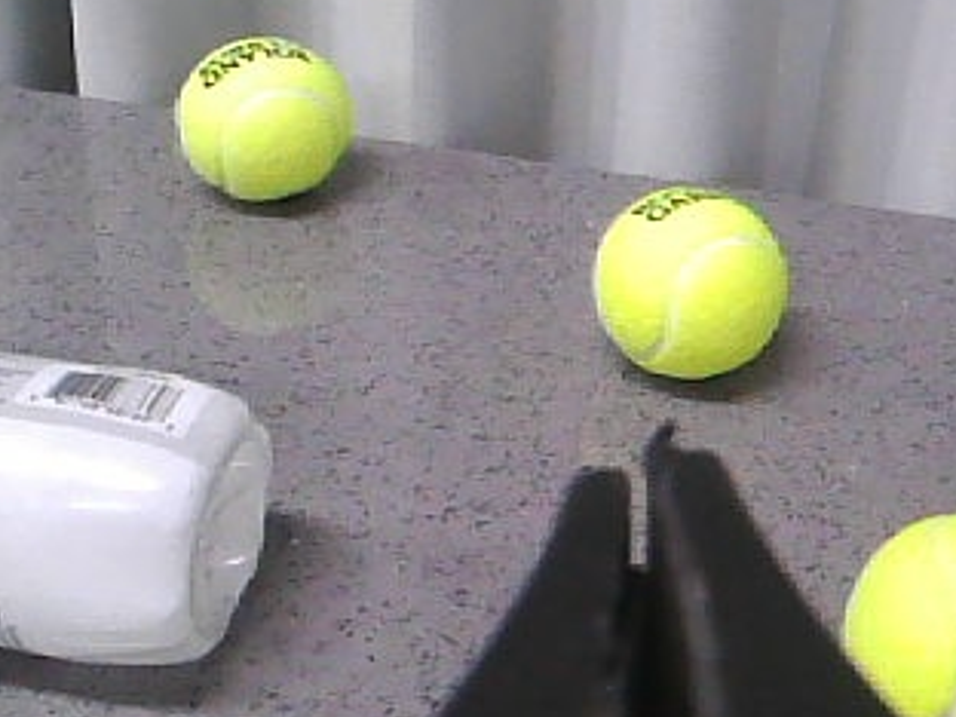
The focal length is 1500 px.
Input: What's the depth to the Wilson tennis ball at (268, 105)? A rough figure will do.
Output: 23 inches.
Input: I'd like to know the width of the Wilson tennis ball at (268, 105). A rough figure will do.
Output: 3 inches.
